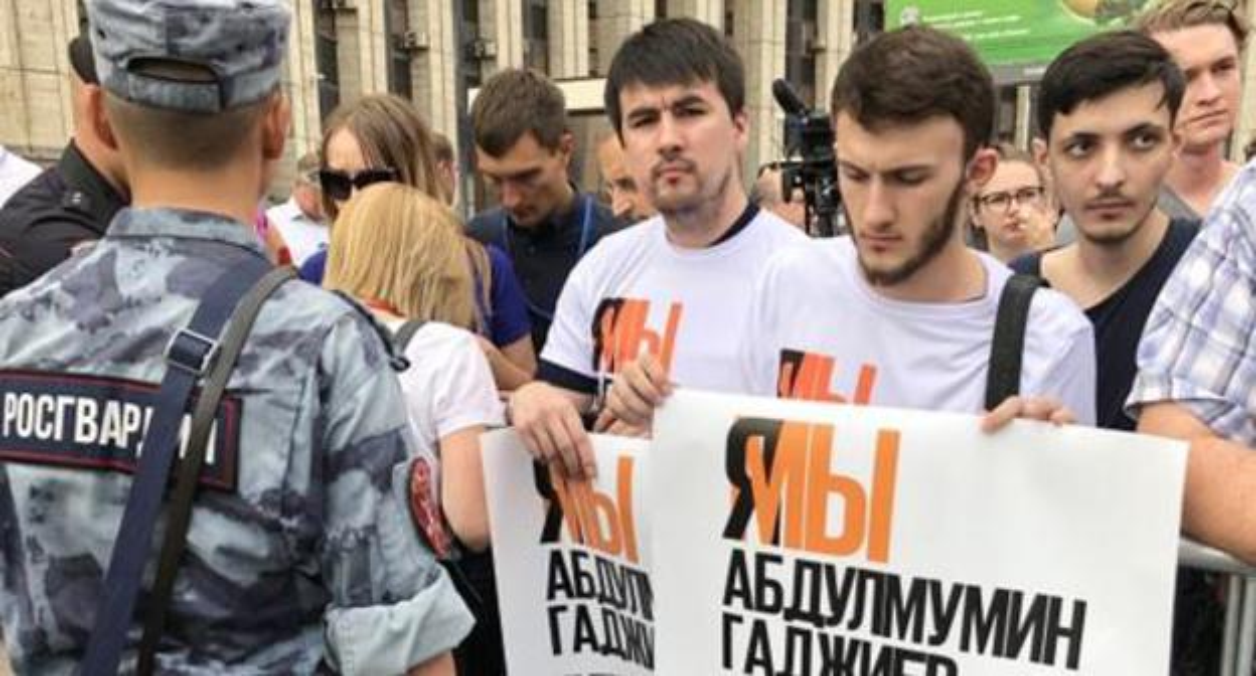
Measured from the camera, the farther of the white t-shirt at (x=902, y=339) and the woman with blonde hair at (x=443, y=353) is the woman with blonde hair.
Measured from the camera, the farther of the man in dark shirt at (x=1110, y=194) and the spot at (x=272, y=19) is the man in dark shirt at (x=1110, y=194).
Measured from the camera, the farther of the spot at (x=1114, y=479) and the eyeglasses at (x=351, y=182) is the eyeglasses at (x=351, y=182).
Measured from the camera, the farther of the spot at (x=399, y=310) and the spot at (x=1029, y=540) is the spot at (x=399, y=310).
